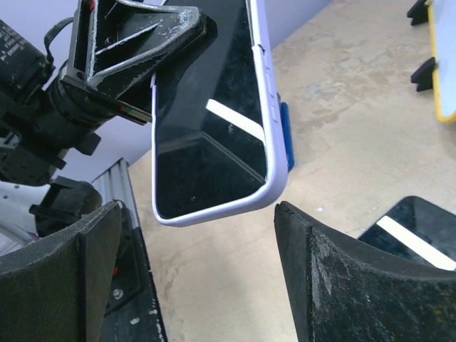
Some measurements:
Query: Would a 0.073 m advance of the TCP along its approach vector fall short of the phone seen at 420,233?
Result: No.
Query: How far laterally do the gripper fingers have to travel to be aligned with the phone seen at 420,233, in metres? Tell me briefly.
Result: 0.189 m to the right, approximately.
